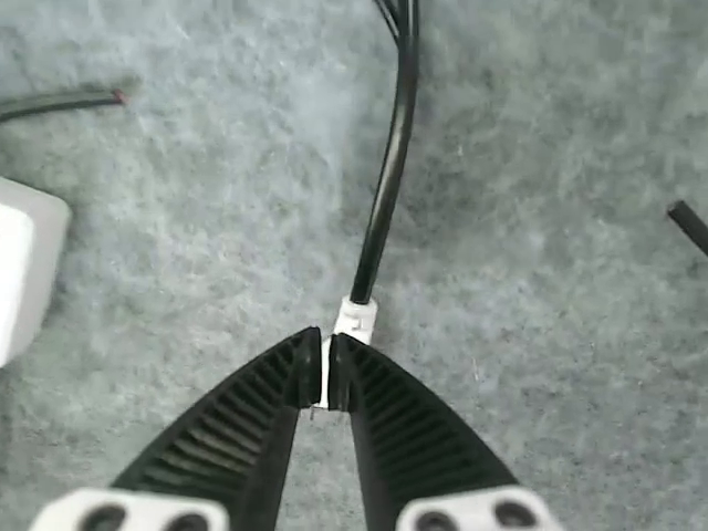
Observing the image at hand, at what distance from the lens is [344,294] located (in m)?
0.149

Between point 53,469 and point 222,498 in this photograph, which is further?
point 53,469

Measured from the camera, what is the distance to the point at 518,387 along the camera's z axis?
0.528 ft

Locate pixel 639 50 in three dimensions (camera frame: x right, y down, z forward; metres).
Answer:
(0.068, -0.053, 0.123)

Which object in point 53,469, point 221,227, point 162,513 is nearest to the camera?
point 162,513

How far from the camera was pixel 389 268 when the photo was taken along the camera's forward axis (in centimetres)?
14.6

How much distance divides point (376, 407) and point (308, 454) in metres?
0.082

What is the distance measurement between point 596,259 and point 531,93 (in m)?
0.051

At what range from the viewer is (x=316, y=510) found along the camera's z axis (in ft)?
0.600

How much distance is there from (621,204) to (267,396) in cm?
10.6

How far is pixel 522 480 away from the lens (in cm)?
17.5

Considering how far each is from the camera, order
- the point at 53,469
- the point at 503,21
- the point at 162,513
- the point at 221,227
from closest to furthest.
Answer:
1. the point at 162,513
2. the point at 503,21
3. the point at 221,227
4. the point at 53,469

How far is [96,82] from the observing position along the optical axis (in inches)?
5.05

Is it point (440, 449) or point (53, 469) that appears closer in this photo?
point (440, 449)

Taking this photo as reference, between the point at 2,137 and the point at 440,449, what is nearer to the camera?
the point at 440,449

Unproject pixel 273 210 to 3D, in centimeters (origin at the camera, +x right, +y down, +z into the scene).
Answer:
(-2.6, -1.6, 14.0)

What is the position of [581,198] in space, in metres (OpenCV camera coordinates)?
(0.059, -0.018, 0.137)

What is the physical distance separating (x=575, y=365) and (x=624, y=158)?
0.065m

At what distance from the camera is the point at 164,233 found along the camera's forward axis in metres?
0.143

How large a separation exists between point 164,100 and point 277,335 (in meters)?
0.074

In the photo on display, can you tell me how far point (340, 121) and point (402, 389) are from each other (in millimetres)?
70

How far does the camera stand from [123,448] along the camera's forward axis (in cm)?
17.4

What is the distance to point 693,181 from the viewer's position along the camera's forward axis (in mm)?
135
